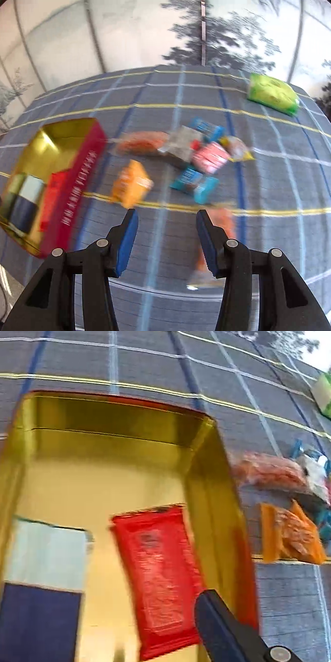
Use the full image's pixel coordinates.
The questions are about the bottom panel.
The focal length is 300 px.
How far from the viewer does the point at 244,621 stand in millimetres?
186

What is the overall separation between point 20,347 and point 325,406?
1.698 feet

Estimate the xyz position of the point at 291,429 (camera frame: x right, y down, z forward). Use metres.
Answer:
(0.192, -0.099, 0.414)

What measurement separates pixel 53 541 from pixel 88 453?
0.342 feet

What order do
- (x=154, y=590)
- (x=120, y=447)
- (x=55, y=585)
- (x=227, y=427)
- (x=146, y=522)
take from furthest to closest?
(x=227, y=427) > (x=120, y=447) > (x=146, y=522) > (x=154, y=590) > (x=55, y=585)

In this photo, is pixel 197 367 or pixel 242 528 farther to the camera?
pixel 197 367

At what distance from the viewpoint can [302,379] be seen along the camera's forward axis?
574 mm

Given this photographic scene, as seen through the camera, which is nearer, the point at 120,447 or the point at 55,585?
the point at 55,585

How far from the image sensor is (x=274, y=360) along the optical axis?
0.576m

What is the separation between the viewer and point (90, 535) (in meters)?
0.225

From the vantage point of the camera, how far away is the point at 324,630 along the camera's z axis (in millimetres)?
242

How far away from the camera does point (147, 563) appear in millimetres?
209

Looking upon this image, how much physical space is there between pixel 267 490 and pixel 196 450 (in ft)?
0.298

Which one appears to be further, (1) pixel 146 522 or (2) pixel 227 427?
(2) pixel 227 427

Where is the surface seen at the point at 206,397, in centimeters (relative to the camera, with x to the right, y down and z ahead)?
(5.9, -13.1, 38.7)

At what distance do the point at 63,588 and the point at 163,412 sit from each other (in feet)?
0.585

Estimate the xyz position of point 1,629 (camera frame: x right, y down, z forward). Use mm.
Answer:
(-97, 82, 150)

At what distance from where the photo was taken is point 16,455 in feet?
0.723

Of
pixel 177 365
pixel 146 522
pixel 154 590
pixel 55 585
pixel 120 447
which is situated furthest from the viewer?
pixel 177 365

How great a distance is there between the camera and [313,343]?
2.595 feet

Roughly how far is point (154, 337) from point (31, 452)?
0.337 m

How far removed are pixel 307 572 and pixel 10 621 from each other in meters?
0.267

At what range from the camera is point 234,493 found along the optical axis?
0.229 m
